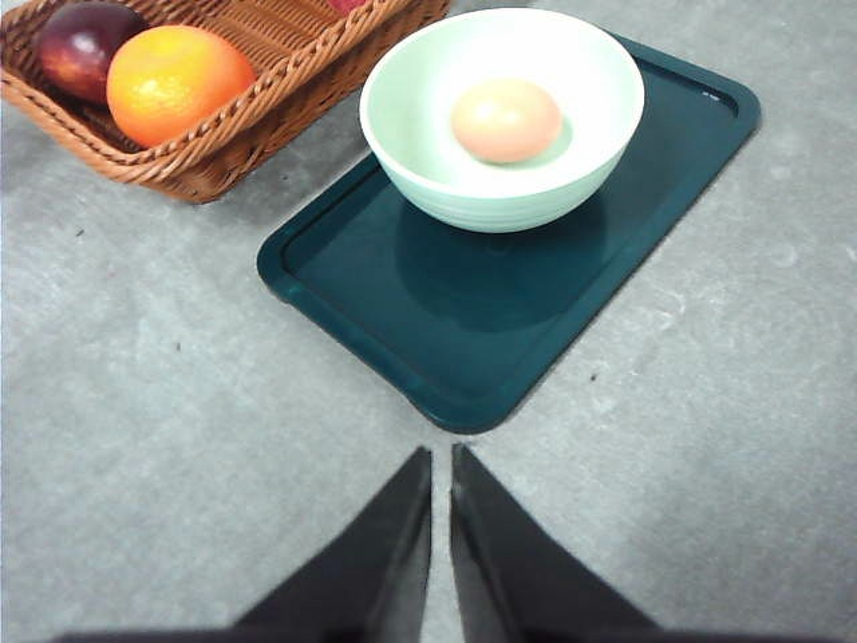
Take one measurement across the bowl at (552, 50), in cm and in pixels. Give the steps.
Real span: about 13.4 cm
Edges: (387, 174), (629, 53)
Apparent span = sqrt((629 - 387)^2 + (174 - 53)^2) = 271 px
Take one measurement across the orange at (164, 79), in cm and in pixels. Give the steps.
Real span: about 7.3 cm
Edges: (112, 114), (225, 41)
Apparent span = sqrt((225 - 112)^2 + (114 - 41)^2) = 135 px
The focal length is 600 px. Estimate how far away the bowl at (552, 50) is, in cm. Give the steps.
Depth = focal length * real span / apparent span = 600 * 13.4 / 271 = 29.7 cm
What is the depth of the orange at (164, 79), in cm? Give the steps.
Depth = focal length * real span / apparent span = 600 * 7.3 / 135 = 32.4 cm
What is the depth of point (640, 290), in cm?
30.0
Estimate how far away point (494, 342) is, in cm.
28.7
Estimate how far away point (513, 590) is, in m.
0.074
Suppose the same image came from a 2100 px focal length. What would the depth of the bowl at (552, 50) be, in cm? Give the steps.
Depth = focal length * real span / apparent span = 2100 * 13.4 / 271 = 103.8 cm
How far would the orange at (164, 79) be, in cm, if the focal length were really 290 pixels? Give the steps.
Depth = focal length * real span / apparent span = 290 * 7.3 / 135 = 15.7 cm
